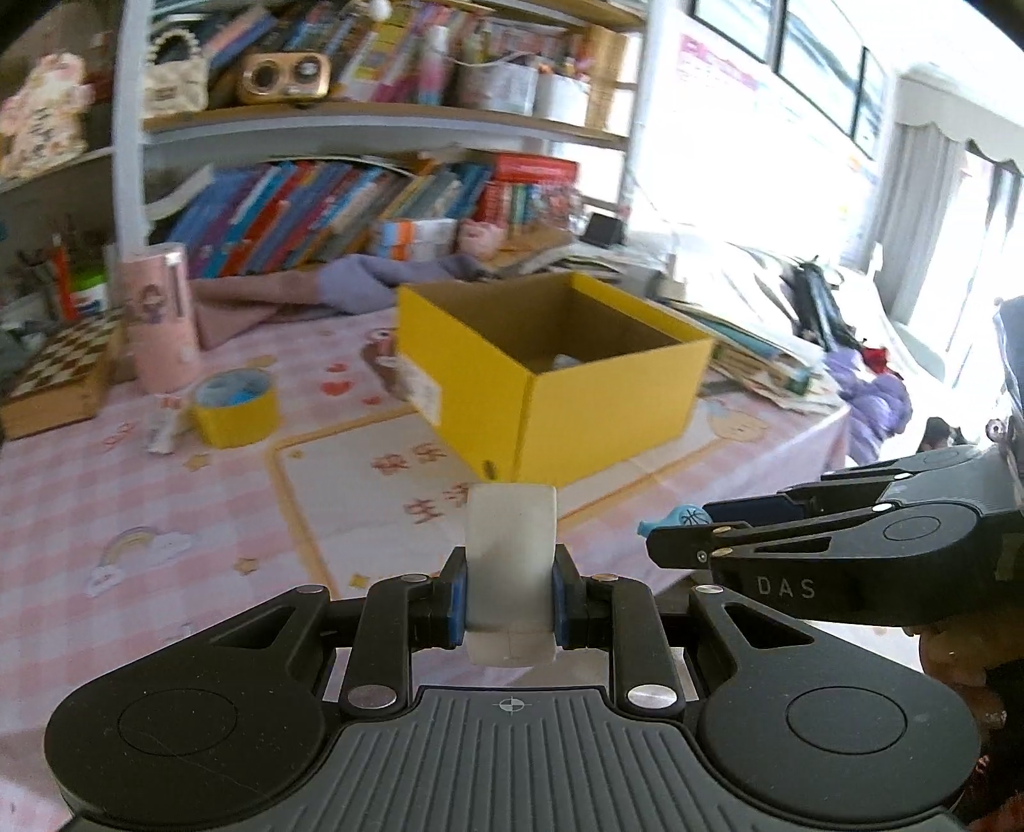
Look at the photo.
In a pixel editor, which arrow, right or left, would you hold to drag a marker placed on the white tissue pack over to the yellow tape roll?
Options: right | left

left

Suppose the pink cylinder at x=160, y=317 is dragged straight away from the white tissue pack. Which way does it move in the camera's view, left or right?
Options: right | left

left

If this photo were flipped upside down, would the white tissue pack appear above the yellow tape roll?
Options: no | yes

yes

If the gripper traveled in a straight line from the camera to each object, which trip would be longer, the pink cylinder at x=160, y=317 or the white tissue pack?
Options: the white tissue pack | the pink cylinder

the pink cylinder

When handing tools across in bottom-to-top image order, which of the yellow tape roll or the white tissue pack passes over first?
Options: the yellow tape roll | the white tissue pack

the white tissue pack

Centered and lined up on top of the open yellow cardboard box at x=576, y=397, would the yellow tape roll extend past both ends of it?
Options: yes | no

no

